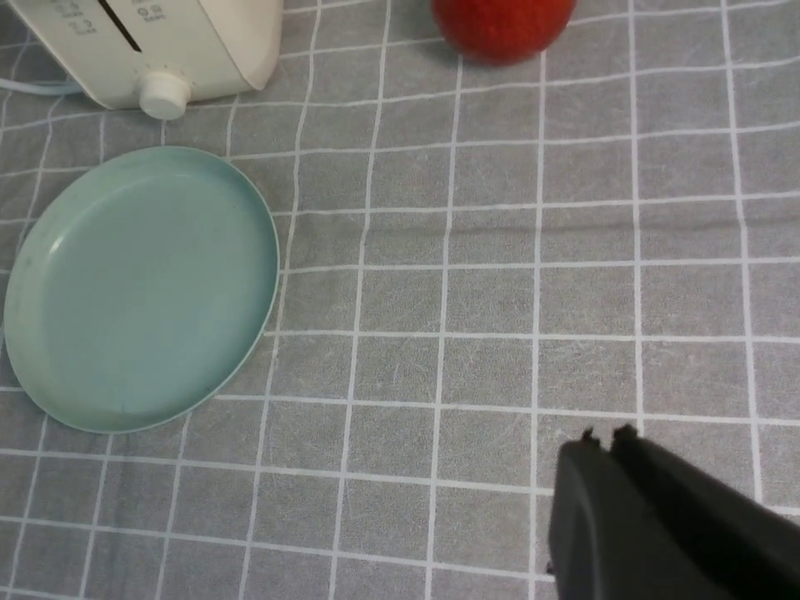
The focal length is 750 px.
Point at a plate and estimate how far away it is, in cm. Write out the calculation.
Pixel: (143, 288)
Edges: (44, 411), (237, 169)
Size in pixels = √((237 - 44)² + (411 - 169)²) = 310 px
Actual size ≈ 18.9 cm
Distance from the camera = focal length × actual size / size in pixels = 750 × 18.9 / 310 = 45.7 cm
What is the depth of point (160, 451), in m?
0.44
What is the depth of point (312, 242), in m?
0.45
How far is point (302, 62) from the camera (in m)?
0.50
